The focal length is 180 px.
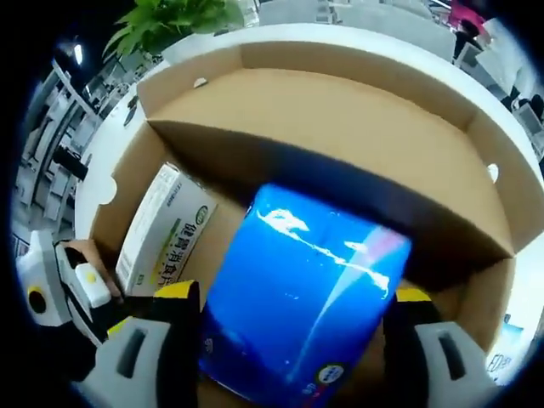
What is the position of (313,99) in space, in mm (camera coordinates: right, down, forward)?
(19, -76, 107)

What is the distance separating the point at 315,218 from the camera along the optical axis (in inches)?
3.57

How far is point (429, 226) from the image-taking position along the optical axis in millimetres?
68

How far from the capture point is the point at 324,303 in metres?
0.07

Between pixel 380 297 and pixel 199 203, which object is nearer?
pixel 380 297

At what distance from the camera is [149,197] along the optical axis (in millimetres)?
112

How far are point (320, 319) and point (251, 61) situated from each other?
0.27 m

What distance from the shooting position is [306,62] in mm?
153

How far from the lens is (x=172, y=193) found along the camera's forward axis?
11.5cm

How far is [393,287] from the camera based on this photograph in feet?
0.24

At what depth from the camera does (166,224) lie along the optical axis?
0.12 meters

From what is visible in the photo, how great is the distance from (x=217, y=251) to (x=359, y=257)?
0.13m

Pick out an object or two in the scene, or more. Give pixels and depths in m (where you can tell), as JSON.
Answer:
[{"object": "plant", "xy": [174, 18]}, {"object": "brown shoe box", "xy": [340, 127], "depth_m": 0.083}, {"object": "white-and-green carton", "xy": [157, 229], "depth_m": 0.112}, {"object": "blue soft pack", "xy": [303, 290], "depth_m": 0.076}]

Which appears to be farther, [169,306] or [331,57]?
[331,57]

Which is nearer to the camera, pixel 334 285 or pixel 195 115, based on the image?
pixel 334 285

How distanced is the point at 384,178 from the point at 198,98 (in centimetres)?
15.6

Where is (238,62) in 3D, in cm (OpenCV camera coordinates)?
(-6.1, -19.0, 17.0)
